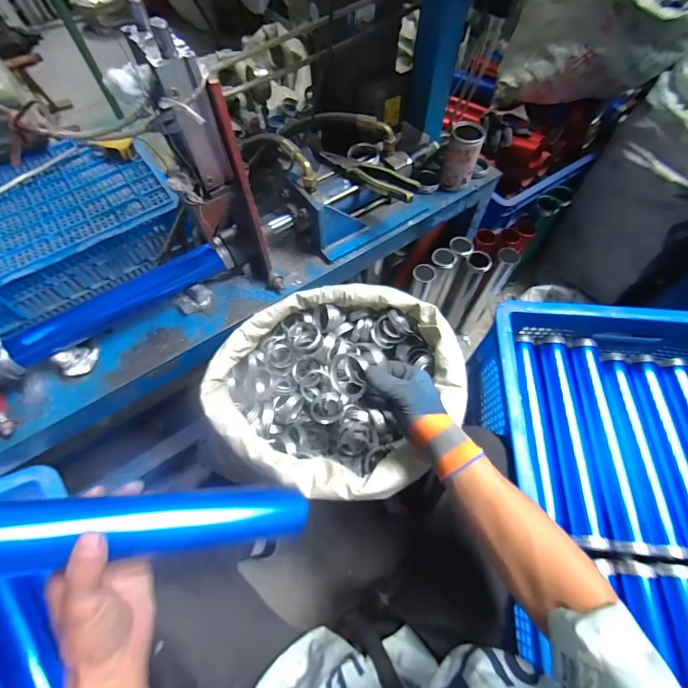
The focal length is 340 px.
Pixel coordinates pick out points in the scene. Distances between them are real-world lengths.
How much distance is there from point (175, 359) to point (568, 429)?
67.9cm

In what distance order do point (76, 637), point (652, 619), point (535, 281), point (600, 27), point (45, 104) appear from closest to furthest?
point (76, 637) < point (652, 619) < point (600, 27) < point (535, 281) < point (45, 104)

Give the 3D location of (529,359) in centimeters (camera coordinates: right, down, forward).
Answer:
(35.2, 2.9, 64.8)

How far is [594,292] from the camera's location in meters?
1.063

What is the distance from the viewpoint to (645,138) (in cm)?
81.2

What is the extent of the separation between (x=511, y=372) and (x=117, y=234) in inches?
37.11

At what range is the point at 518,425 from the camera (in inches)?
20.50

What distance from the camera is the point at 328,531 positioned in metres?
0.855

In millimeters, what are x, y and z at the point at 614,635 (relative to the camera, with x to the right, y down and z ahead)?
(220, 238, 278)

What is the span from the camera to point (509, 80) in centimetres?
80.0

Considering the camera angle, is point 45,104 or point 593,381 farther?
point 45,104

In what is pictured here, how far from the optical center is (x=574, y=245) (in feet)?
3.484

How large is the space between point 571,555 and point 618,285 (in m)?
0.945

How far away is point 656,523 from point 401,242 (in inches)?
26.08

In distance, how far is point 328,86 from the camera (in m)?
0.708

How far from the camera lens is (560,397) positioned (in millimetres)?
614

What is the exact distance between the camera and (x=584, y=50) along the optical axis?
2.357ft

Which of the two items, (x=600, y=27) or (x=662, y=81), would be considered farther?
(x=662, y=81)

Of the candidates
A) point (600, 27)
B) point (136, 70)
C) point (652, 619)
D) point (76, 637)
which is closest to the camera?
point (76, 637)

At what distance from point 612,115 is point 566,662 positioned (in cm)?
121.2

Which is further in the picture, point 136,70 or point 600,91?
point 600,91

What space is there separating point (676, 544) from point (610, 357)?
0.319m

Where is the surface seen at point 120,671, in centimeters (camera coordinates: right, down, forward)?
(-17.5, 25.6, 26.4)
